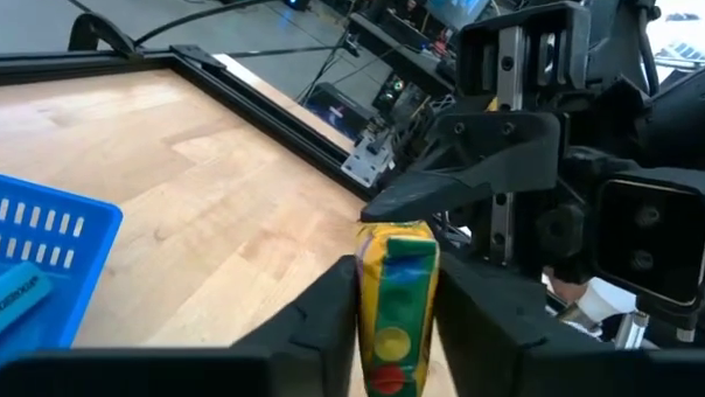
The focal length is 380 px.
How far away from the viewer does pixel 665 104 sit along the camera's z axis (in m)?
0.187

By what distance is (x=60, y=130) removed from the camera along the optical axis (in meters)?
0.335

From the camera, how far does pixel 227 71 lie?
59.7cm

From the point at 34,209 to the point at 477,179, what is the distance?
24.2 centimetres

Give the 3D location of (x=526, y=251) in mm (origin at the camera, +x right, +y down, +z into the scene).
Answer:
(81, 25, 173)

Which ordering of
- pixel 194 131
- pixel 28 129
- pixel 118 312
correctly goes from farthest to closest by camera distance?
1. pixel 194 131
2. pixel 28 129
3. pixel 118 312

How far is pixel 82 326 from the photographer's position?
0.735ft

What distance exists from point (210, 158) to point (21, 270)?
0.765 feet

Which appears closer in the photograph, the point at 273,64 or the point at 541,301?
the point at 541,301

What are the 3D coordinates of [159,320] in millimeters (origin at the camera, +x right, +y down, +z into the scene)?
(-129, 82, 252)

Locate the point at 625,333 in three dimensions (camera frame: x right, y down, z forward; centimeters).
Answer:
(37.2, 18.4, 50.5)

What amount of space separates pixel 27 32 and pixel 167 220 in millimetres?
2416

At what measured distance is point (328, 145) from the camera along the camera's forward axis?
0.590m

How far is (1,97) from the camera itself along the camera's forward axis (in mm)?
329

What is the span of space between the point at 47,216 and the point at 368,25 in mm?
1113

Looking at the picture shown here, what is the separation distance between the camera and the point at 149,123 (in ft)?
1.361

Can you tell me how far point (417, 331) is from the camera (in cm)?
8.9

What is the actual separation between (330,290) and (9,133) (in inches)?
14.06

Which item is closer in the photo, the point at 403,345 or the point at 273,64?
the point at 403,345

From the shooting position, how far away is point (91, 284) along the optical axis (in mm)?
186

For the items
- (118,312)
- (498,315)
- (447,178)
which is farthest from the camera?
(118,312)

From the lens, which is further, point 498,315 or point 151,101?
point 151,101

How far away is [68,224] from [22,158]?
0.119 metres
